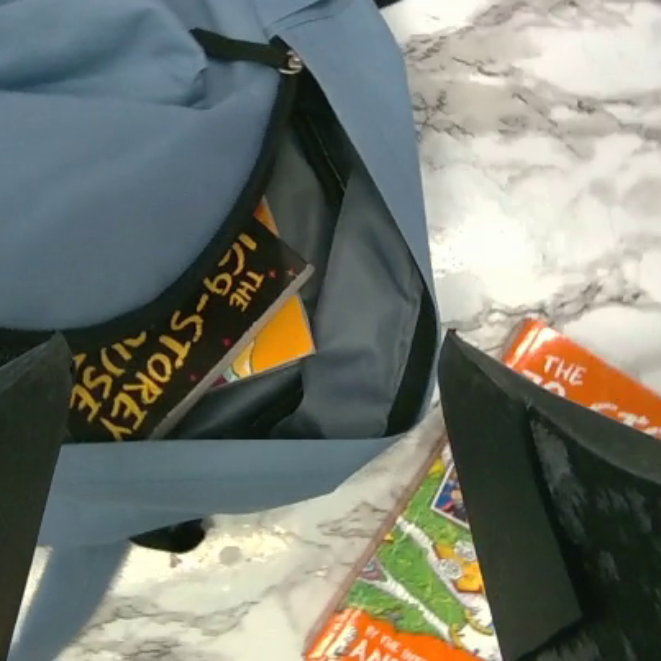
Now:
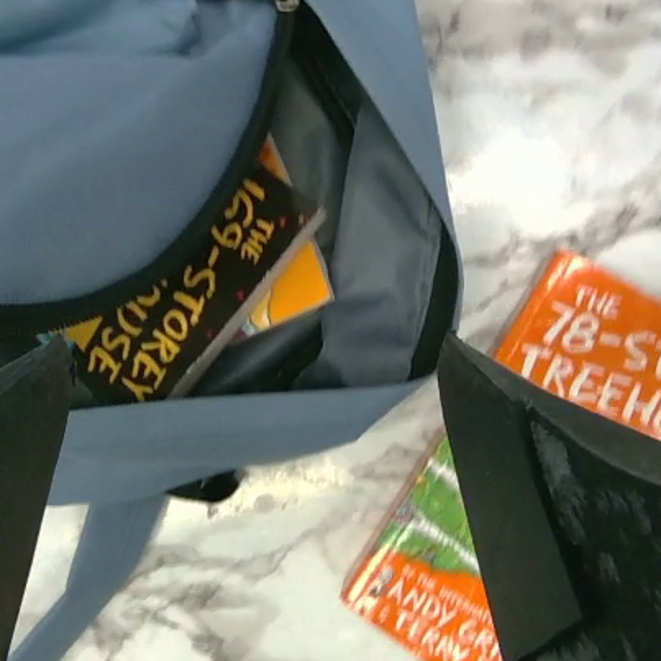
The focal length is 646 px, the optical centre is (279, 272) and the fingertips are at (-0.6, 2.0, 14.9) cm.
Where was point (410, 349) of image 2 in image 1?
[387, 406]
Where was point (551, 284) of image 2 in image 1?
[521, 352]
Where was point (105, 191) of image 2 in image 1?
[116, 228]
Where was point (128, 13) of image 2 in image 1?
[139, 65]
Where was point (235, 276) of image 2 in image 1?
[222, 323]
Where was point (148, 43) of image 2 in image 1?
[157, 94]
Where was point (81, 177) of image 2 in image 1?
[94, 214]
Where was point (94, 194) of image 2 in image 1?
[105, 230]
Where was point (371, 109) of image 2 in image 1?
[362, 172]
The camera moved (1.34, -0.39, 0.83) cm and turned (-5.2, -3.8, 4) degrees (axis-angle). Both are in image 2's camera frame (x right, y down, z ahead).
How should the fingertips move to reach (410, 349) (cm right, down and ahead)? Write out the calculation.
In image 1: (387, 406)
Lens distortion: small
With the camera's turn undone = (387, 406) rotated by (5.2, 3.8, -4) degrees = (437, 338)
Shift in x = 437 − 410 = 27 px
Pixels from centre = 437 − 279 = 158 px
Depth = (focal length × move right − pixels from centre × move ahead) ÷ shift = (646 × 1.34 − 158 × 0.83) ÷ 27 = (865.64 − 131.14) ÷ 27 = 734.5 ÷ 27 = 27.2 cm
Right of the camera = (x − centre x) × depth ÷ focal length = (410 − 279) × 27.2 ÷ 646 = 5.5 cm
Down from the camera = (y − centre y) × depth ÷ focal length = (349 − 272) × 27.2 ÷ 646 = 3.2 cm
From the fingertips = (right, down, depth) − fingertips = (5.5, 3.2, 27.2) − (-0.6, 2.0, 14.9) = (6.1, 1.2, 12.3) cm
If I closed now, would that point be between the fingertips? no
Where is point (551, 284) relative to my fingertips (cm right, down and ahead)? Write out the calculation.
In image 1: (521, 352)
Lens distortion: small
With the camera's turn undone = (521, 352) rotated by (5.2, 3.8, -4) degrees = (573, 275)
Shift in x = 573 − 551 = 22 px
Pixels from centre = 573 − 279 = 294 px
Depth = (focal length × move right − pixels from centre × move ahead) ÷ shift = (646 × 1.34 − 294 × 0.83) ÷ 22 = (865.64 − 244.02) ÷ 22 = 621.62 ÷ 22 = 28.3 cm
Right of the camera = (x − centre x) × depth ÷ focal length = (551 − 279) × 28.3 ÷ 646 = 11.9 cm
Down from the camera = (y − centre y) × depth ÷ focal length = (284 − 272) × 28.3 ÷ 646 = 0.5 cm
From the fingertips = (right, down, depth) − fingertips = (11.9, 0.5, 28.3) − (-0.6, 2.0, 14.9) = (12.5, -1.5, 13.4) cm
If I closed now, would that point be between the fingertips? no
